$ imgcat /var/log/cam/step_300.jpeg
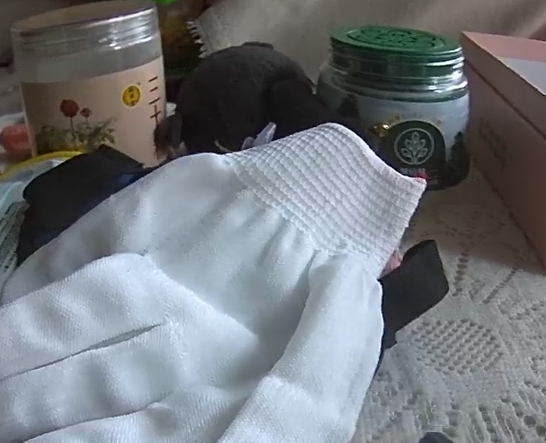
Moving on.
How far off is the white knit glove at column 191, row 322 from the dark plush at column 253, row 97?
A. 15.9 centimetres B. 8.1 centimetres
A
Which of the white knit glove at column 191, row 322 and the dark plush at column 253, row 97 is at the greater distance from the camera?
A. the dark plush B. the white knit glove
A
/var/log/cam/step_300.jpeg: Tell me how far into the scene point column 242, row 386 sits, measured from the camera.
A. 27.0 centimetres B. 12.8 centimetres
B
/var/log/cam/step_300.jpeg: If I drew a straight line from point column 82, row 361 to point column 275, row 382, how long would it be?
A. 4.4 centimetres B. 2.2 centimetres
A
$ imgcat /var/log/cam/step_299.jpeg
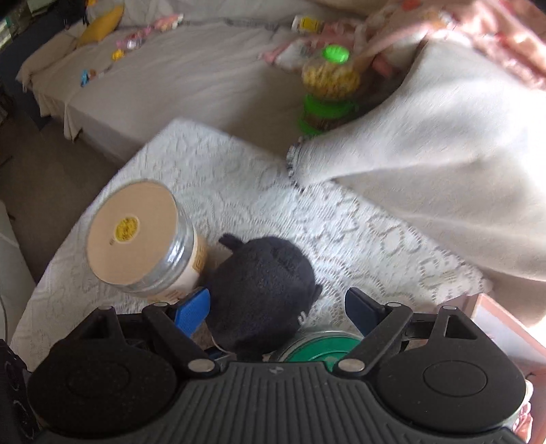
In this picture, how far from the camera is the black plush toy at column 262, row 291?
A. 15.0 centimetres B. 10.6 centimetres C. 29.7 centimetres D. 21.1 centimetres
A
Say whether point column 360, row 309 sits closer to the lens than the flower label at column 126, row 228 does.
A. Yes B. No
A
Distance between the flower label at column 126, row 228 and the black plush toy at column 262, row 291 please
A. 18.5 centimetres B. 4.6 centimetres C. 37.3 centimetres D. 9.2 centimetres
D
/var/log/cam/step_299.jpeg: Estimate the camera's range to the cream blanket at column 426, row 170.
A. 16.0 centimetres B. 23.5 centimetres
A
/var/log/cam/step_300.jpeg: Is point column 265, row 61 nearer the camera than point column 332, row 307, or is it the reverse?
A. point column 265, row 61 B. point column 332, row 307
B
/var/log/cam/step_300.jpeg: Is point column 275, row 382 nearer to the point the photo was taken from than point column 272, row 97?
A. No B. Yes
B
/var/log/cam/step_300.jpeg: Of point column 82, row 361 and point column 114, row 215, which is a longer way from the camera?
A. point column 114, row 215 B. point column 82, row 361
A
